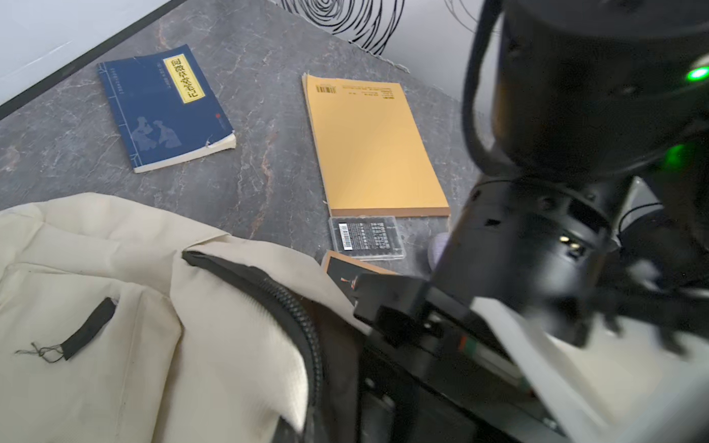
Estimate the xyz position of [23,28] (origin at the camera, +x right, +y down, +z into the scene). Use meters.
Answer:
(-0.414, -0.228, 0.373)

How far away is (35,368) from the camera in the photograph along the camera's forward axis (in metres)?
0.215

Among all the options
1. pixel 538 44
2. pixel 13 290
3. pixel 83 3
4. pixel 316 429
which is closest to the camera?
pixel 316 429

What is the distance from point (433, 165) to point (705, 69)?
46.4 centimetres

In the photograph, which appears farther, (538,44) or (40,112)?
(40,112)

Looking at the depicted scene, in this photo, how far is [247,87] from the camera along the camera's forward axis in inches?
20.04

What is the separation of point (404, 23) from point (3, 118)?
2.090 feet

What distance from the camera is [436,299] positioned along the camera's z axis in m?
0.120

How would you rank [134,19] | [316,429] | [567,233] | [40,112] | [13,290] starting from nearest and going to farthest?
[316,429]
[567,233]
[13,290]
[40,112]
[134,19]

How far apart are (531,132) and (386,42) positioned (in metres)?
0.646

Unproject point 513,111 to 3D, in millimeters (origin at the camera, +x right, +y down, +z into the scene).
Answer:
(52, -34, 125)

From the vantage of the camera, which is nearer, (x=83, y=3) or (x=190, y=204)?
(x=190, y=204)

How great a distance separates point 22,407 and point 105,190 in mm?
221

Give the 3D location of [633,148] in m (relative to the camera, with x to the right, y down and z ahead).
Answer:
(0.077, -0.019, 0.111)

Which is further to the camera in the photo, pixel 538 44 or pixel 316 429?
pixel 538 44

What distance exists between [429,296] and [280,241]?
298 mm

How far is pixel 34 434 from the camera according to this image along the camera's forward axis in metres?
0.199

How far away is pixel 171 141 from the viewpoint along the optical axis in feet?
1.310

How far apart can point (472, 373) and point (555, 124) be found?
0.078 metres

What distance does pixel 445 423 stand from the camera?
11.7 cm

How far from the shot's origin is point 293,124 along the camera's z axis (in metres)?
0.500

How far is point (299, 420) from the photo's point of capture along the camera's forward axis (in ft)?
0.280

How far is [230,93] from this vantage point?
491mm
